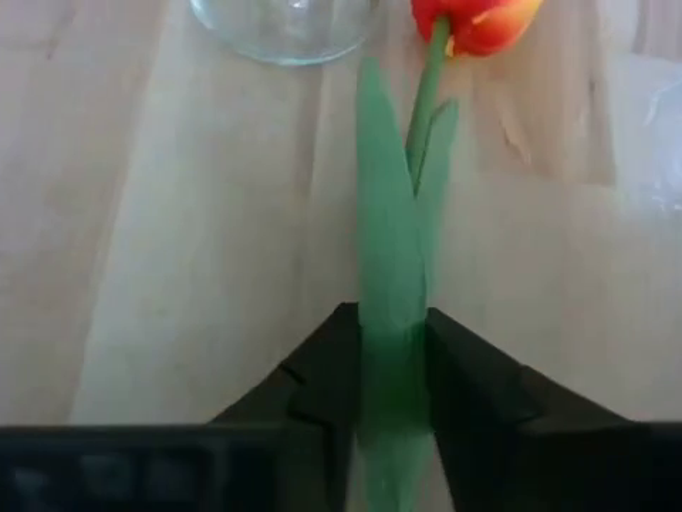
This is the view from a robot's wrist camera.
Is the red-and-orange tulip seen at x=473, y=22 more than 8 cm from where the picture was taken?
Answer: Yes
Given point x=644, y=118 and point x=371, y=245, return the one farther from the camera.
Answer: Point x=644, y=118
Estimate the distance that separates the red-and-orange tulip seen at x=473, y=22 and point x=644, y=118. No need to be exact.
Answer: 6 cm
